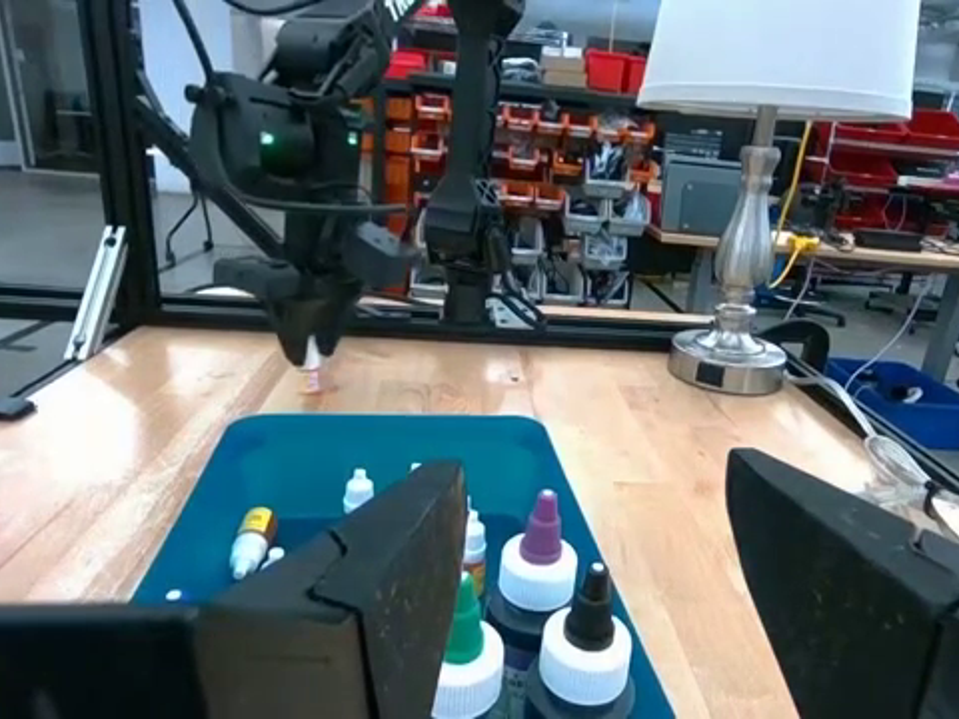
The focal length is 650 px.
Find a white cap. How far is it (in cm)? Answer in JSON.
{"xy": [584, 676], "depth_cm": 18.8}
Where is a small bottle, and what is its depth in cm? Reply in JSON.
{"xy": [256, 536], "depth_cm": 35.4}
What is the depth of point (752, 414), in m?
0.627
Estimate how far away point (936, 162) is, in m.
3.395
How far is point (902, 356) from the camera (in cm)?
320.8
